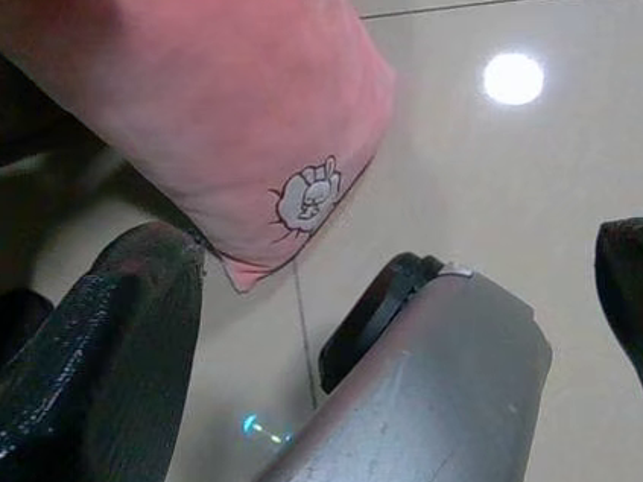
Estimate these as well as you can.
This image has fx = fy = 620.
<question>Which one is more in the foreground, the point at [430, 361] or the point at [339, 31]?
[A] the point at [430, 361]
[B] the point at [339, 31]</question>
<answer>A</answer>
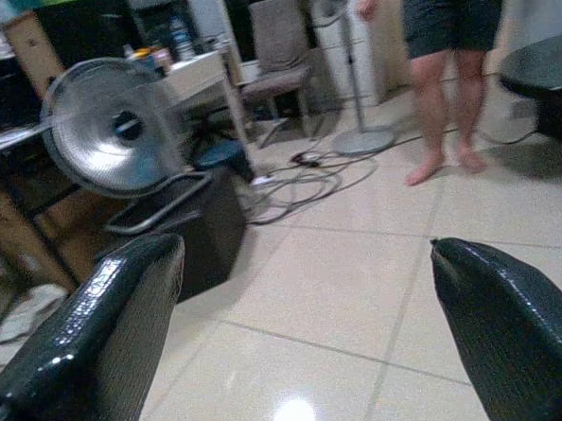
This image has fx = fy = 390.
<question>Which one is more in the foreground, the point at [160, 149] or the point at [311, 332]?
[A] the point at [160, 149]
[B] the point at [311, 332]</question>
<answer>B</answer>
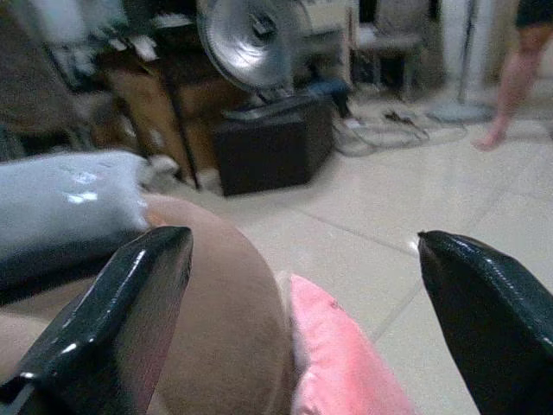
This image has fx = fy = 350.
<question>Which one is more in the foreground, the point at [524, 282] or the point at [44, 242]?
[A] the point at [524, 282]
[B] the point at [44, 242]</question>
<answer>A</answer>
